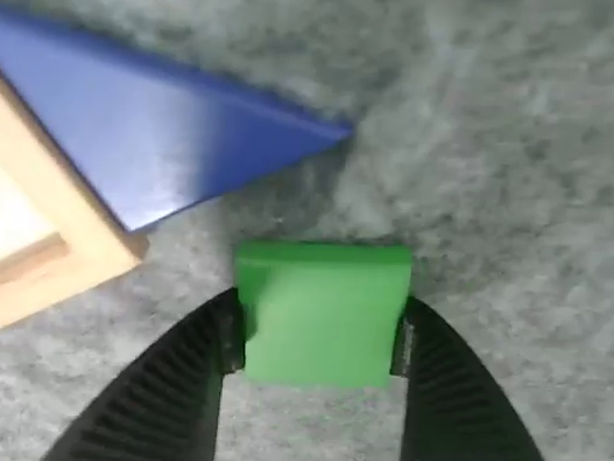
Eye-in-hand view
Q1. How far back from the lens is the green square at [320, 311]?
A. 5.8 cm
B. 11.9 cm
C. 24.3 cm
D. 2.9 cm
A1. B.

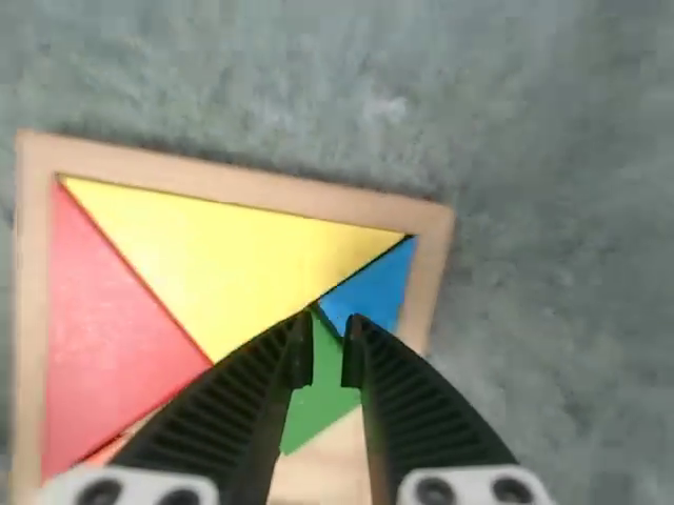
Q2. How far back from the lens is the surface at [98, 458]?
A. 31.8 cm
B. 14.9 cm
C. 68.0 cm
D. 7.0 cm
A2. B.

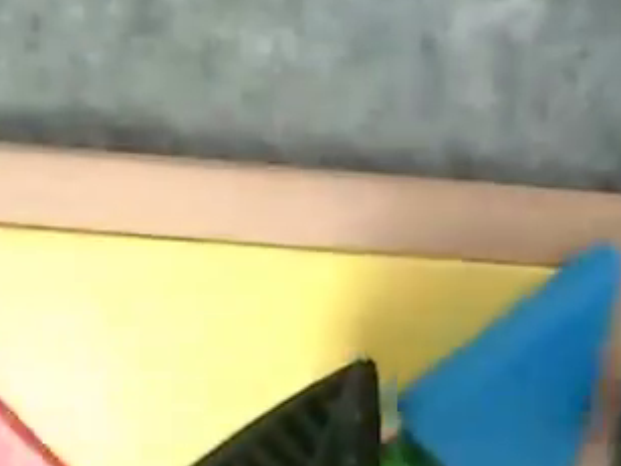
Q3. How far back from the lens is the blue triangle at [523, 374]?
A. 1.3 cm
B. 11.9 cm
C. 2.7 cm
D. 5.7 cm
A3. B.

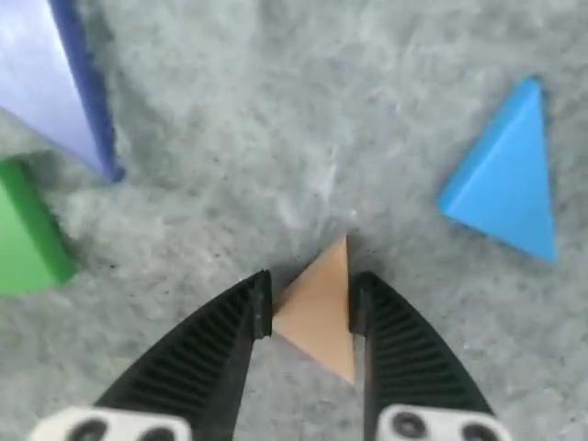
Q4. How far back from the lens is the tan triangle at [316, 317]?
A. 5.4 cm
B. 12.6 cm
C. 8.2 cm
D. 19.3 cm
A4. B.

